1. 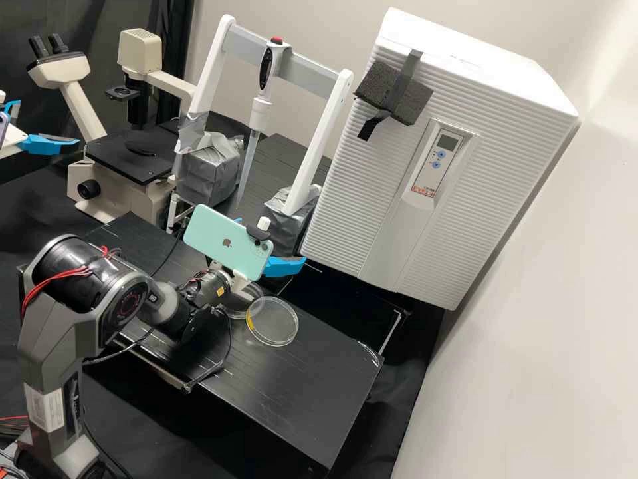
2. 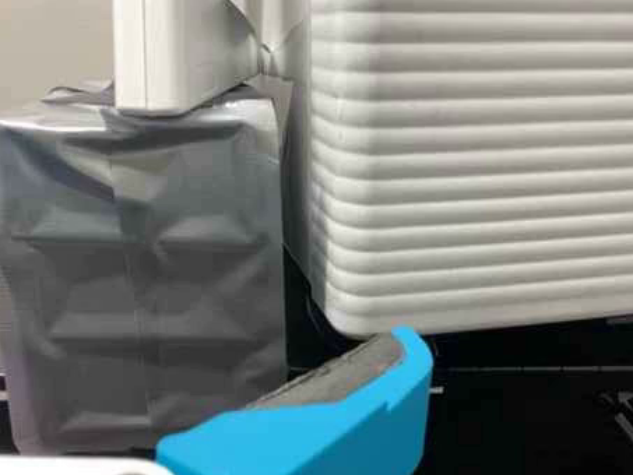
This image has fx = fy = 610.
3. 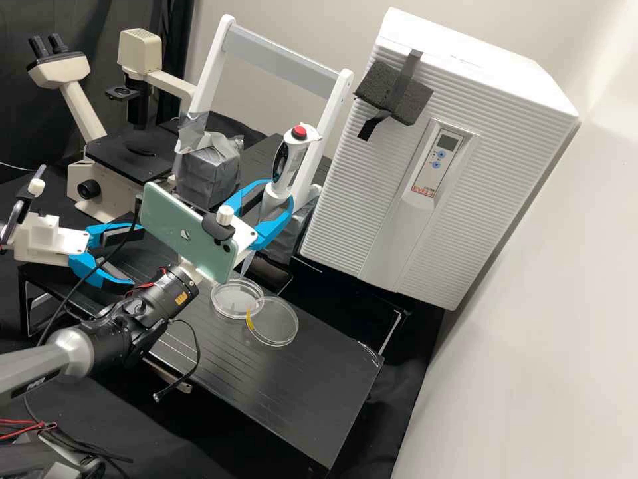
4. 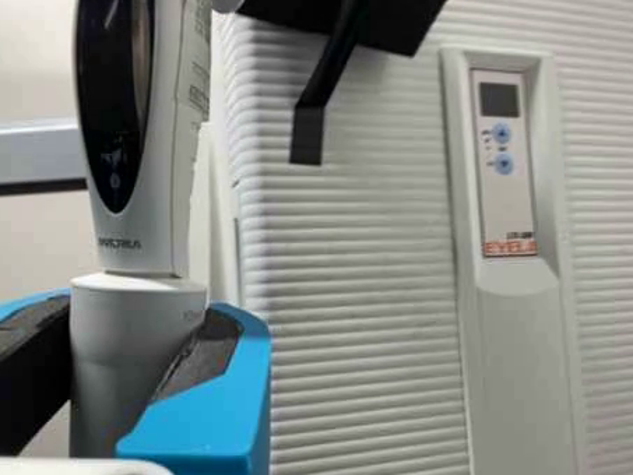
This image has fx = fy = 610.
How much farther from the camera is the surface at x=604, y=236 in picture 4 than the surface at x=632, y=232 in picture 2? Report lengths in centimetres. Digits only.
20.2
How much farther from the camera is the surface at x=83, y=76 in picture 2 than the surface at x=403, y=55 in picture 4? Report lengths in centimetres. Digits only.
56.3
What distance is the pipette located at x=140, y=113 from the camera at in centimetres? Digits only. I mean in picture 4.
11.5
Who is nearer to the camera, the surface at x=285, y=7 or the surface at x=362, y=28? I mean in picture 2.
surface at x=362, y=28
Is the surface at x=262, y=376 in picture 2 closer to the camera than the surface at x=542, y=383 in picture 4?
Yes.
